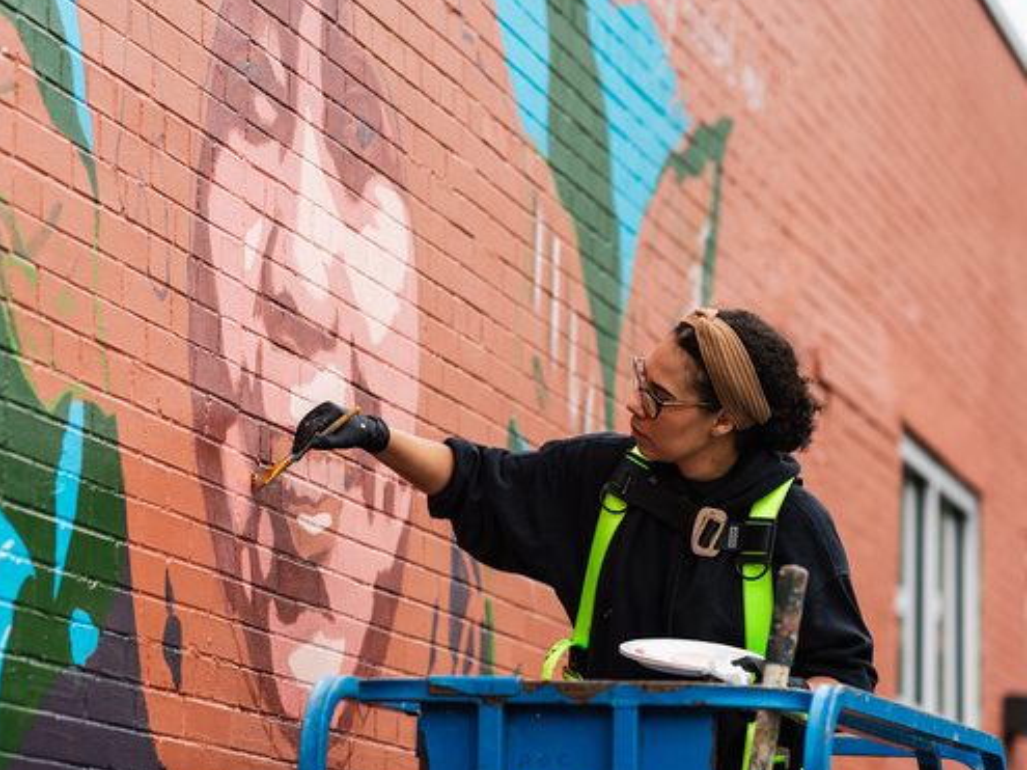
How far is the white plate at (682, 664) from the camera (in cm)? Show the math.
Edge pixels: (618, 649), (761, 669)
Physical size ≈ 29.1 cm
Size in pixels = √((761 - 618)² + (669 - 649)²) = 144 px
Focal length ≈ 2440 px
Distance from the camera = focal length · physical size / size in pixels = 2440 · 29.1 / 144 = 493.1 cm
